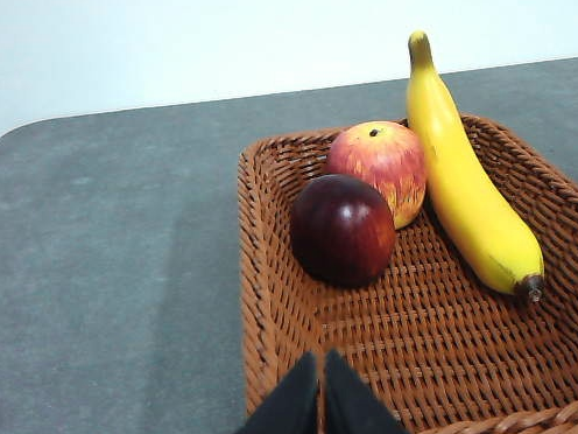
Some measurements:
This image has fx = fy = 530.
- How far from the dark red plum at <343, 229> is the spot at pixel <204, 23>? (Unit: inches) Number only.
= 17.8
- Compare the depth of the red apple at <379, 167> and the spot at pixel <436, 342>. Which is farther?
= red apple at <379, 167>
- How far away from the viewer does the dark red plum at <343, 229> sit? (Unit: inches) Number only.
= 11.6
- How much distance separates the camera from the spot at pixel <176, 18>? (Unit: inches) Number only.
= 25.6
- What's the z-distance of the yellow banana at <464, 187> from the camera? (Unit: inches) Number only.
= 13.0
